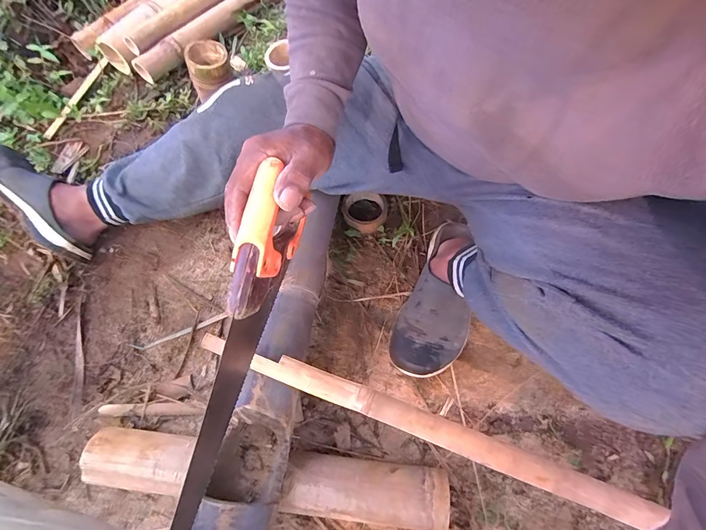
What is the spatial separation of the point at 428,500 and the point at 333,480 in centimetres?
11.8

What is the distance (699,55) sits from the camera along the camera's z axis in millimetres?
130

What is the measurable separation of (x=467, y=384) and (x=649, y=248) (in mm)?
374

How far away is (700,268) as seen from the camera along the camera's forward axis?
0.20 metres

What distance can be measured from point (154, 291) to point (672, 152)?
0.72 metres

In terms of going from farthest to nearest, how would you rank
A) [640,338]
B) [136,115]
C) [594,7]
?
[136,115]
[640,338]
[594,7]

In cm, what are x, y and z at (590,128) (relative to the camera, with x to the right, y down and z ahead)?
(12.3, -7.1, 18.4)

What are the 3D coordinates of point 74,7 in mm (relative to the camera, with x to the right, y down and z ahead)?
(-707, -655, 938)

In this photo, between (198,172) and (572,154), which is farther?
(198,172)

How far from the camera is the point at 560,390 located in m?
0.53

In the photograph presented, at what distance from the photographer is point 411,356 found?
0.53m

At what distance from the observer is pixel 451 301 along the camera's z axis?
0.54m

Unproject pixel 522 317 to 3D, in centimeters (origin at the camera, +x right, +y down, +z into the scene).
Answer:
(14.5, 4.5, 30.4)

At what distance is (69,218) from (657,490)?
100.3 cm

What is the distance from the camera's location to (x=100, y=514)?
0.53 meters

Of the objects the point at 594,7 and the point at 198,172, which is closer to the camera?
the point at 594,7

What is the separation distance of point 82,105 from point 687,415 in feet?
3.73

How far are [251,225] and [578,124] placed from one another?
24.4cm

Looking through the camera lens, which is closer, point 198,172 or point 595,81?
point 595,81

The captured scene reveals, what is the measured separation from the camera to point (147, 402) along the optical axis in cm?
57.1

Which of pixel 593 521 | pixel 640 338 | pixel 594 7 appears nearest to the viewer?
pixel 594 7

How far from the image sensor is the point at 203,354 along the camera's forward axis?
60.4cm

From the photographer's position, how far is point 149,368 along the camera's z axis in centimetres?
59.4
